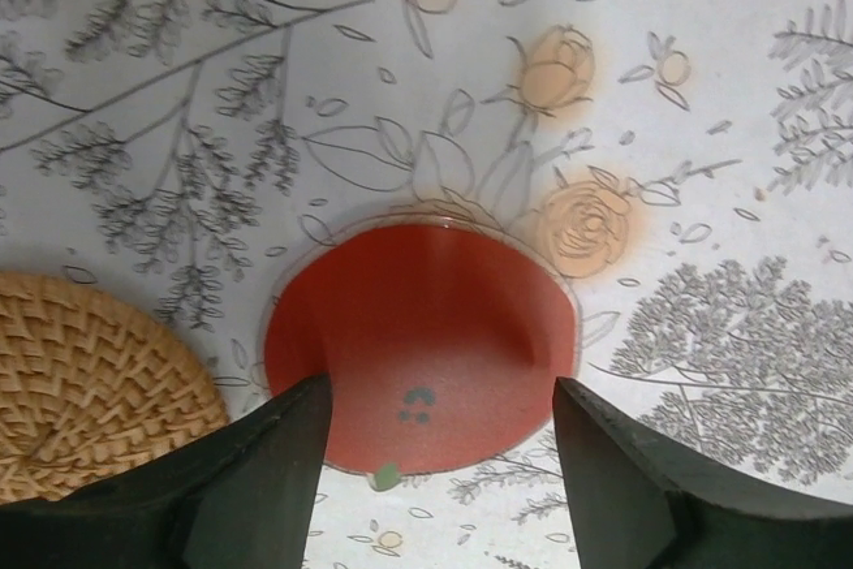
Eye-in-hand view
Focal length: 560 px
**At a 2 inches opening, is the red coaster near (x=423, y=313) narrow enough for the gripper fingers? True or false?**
False.

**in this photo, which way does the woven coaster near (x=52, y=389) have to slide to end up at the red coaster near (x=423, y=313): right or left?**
right

